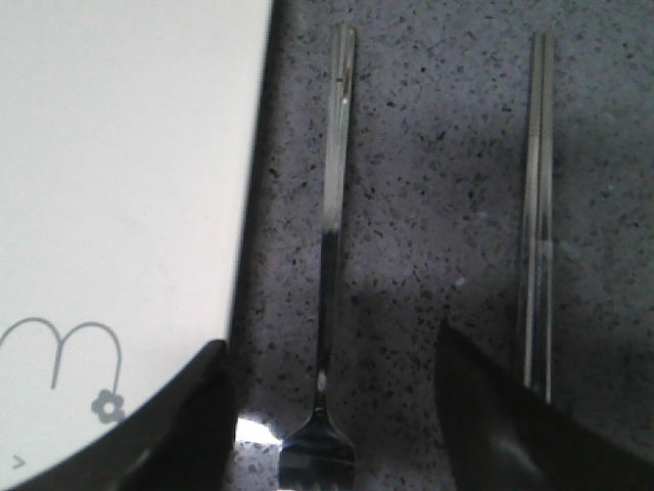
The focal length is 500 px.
Quick one: lateral offset from the jaws to the fork at (317, 457)?
Answer: left 5 mm
Need the vertical delta between the gripper's pointing axis and the fork at (317, 457) in gripper coordinates.
Answer: down 45 mm
I'd like the distance from the camera to the fork at (317, 457).
Answer: approximately 152 mm
